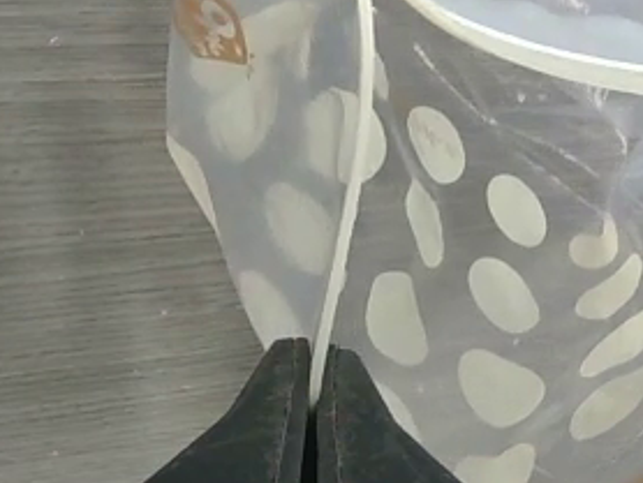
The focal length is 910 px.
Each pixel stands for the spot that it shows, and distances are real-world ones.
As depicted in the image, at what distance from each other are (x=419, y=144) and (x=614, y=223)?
0.091 m

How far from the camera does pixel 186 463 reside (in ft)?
0.304

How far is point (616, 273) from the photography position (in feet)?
1.160

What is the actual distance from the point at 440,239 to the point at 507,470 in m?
0.088

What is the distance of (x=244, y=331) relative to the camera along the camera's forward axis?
0.310 m

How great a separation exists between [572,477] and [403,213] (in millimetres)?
120

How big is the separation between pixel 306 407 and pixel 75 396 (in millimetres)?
193

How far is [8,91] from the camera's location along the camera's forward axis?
0.951 ft

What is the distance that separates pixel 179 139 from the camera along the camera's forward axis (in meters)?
0.296

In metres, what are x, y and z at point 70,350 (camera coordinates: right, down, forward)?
(-0.080, 0.035, 0.289)

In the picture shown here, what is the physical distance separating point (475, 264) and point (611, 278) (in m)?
0.063

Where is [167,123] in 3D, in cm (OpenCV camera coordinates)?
(-5.1, -3.9, 30.3)

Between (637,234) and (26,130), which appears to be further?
(637,234)

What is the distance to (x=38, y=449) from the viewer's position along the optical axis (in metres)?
0.283

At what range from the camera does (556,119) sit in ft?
1.132

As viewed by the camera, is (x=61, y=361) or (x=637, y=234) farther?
(x=637, y=234)

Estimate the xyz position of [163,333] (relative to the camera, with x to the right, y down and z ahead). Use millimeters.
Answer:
(-53, 31, 300)

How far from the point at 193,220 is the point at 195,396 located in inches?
2.33

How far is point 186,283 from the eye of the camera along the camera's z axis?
30.5 cm

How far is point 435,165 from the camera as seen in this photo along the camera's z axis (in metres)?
0.325
